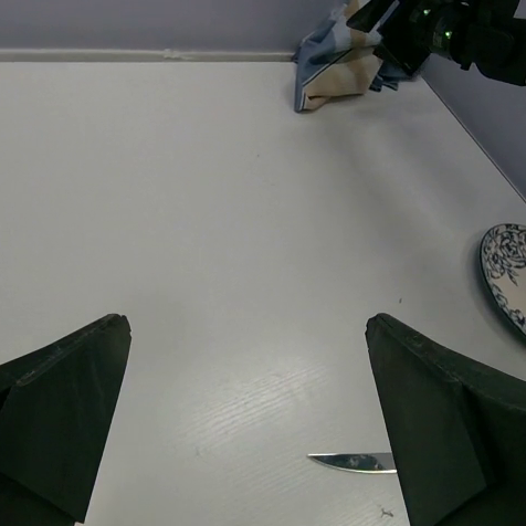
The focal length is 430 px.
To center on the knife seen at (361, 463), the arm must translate right.
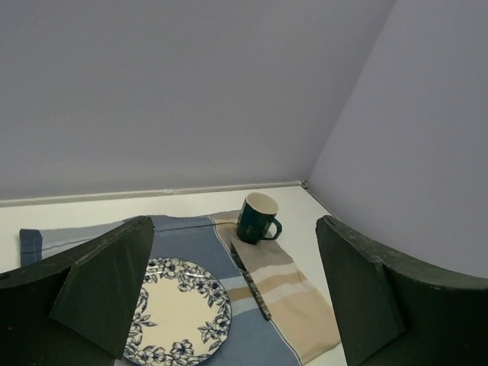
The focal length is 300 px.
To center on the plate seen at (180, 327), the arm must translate left.
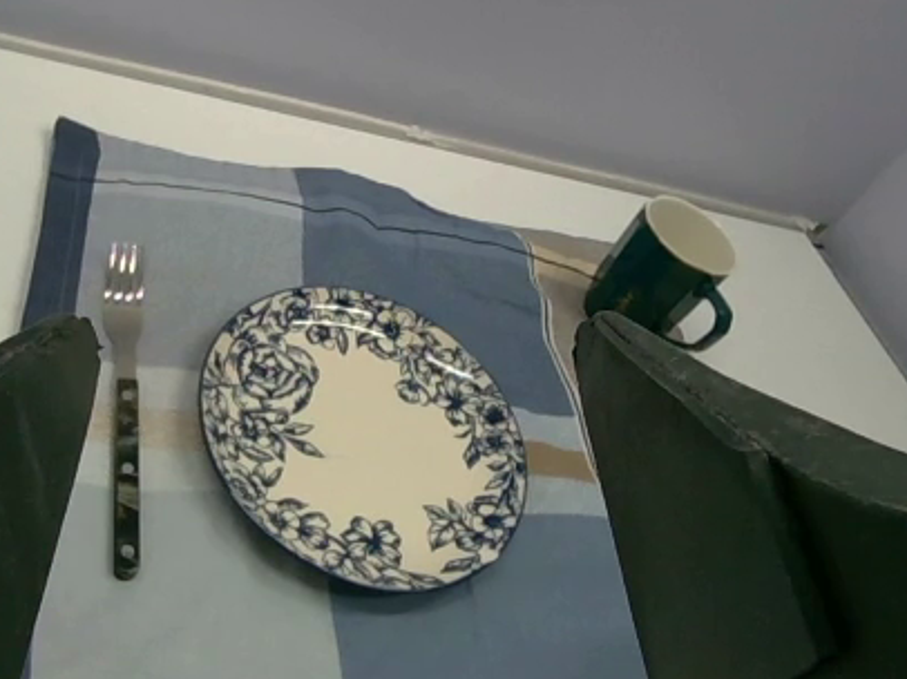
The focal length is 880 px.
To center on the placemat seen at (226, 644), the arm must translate left.
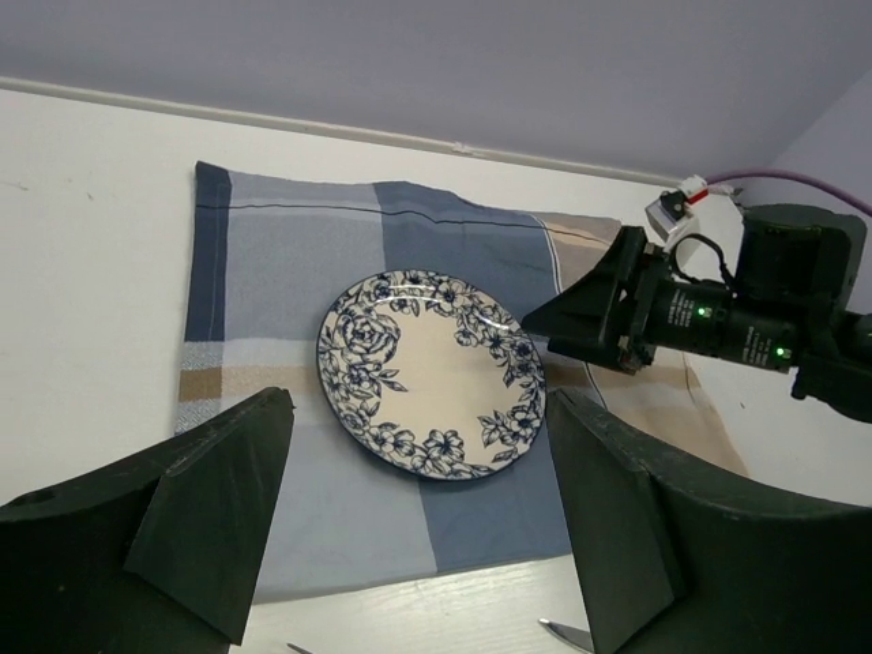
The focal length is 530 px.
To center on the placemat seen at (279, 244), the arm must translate left.
